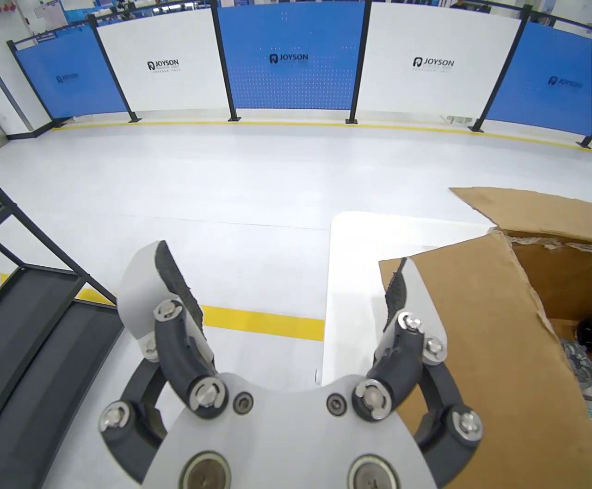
Q1. does the spot at pixel (476, 72) exceed 5 feet in distance from the camera
Answer yes or no.
A1. Yes.

Q2. Say the depth of the spot at pixel (124, 150). Measure in feet. Roughly is fine.
A2. 8 feet.

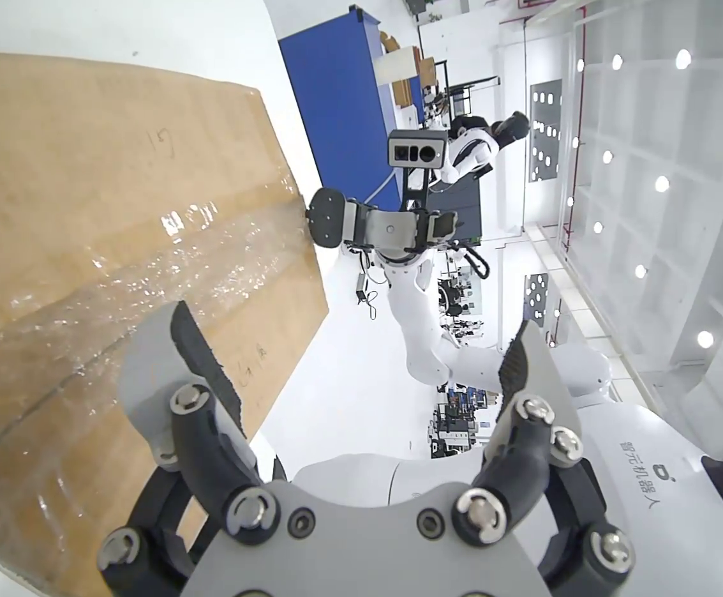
Q3. does the box at (96, 221) exceed 1 foot in distance from the camera
Answer yes or no.
A3. No.

Q4. Say the depth of the spot at pixel (545, 141). Measure in feet. Roughly is fine.
A4. 22 feet.

